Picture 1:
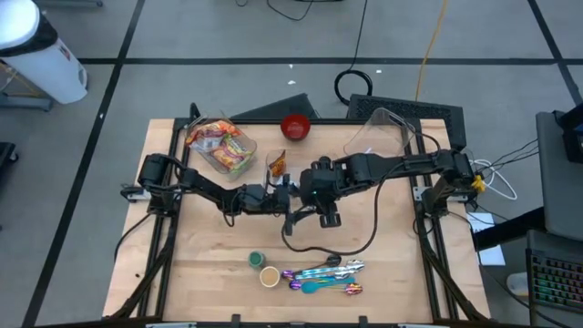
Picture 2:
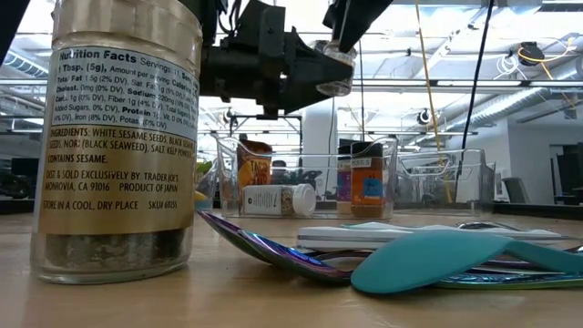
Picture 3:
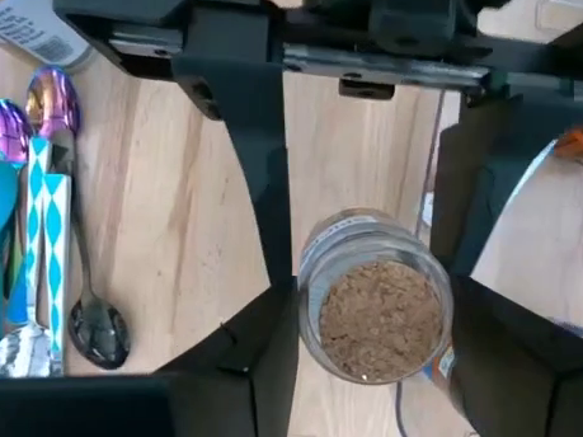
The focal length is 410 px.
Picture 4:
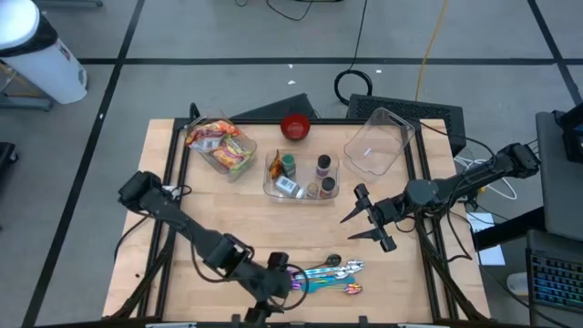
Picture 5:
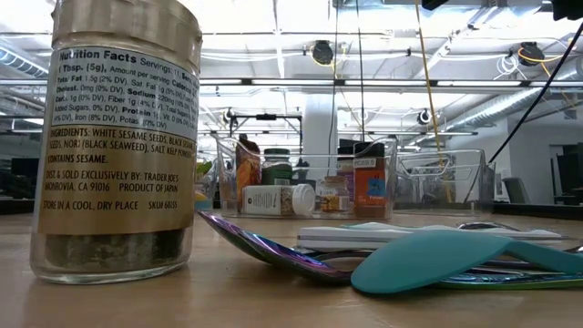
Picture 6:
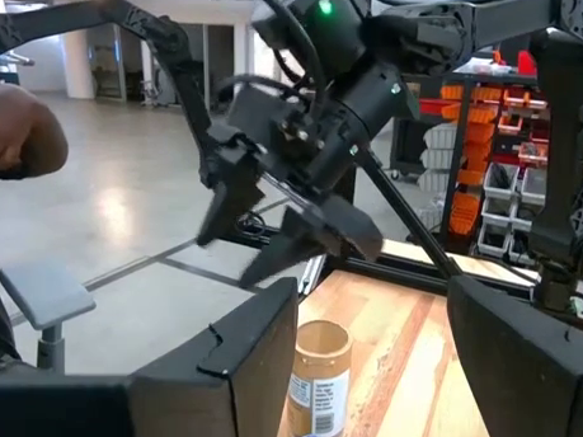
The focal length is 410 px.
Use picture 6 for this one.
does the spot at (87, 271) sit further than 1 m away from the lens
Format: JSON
{"value": true}
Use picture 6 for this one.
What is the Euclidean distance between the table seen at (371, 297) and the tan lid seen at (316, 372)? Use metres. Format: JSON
{"value_m": 0.332}
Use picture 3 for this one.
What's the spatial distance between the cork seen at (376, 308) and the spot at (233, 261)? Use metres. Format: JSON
{"value_m": 0.221}
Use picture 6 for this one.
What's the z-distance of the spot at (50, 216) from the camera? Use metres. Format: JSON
{"value_m": 3.370}
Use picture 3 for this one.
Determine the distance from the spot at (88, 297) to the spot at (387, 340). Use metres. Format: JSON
{"value_m": 0.266}
